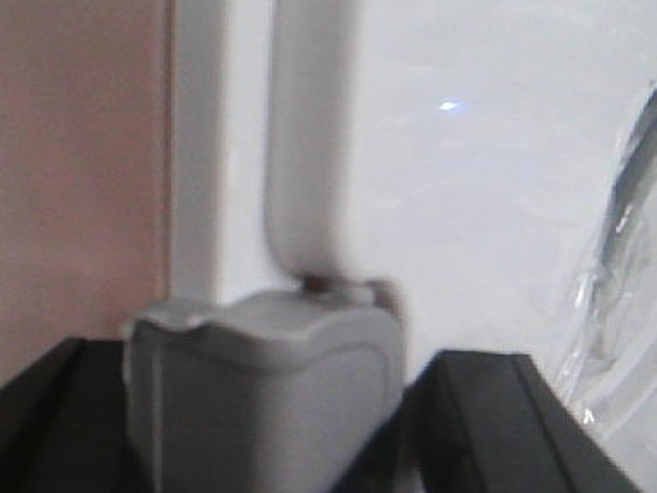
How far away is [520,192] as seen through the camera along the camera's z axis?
0.146 metres

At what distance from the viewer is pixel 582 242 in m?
0.187

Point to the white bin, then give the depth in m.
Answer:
[490,105], 0.122 m

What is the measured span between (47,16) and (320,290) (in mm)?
47

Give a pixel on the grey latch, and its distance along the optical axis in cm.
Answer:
(267, 451), 9.0 cm

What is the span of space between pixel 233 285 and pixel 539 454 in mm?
39

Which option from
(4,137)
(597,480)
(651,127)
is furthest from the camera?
(651,127)

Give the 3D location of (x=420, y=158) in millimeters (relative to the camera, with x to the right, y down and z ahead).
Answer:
(12, -12, 114)

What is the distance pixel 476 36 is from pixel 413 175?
0.072ft

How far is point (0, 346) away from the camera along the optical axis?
0.123 m

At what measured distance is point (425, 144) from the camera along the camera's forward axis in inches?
4.51

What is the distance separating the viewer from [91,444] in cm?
8.8

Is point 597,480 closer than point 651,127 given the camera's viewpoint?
Yes

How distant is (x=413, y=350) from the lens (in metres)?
0.117

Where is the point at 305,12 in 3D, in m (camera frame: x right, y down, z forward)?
(-0.003, -0.026, 0.093)

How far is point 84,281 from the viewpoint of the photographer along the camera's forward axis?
0.363 feet

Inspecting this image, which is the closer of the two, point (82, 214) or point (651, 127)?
point (82, 214)

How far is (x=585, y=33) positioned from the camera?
148 mm

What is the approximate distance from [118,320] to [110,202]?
17 millimetres
